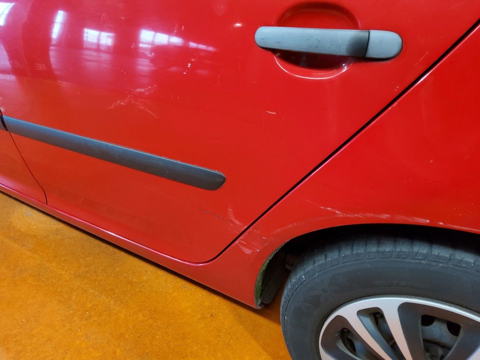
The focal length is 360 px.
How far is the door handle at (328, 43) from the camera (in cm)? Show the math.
Edges: (254, 40), (402, 46)
Physical size ≈ 20.4 cm
Size in the image = √((402 - 254)² + (46 - 40)²) = 148 px
Distance = focal length · physical size / size in the image = 360 · 20.4 / 148 = 49.6 cm
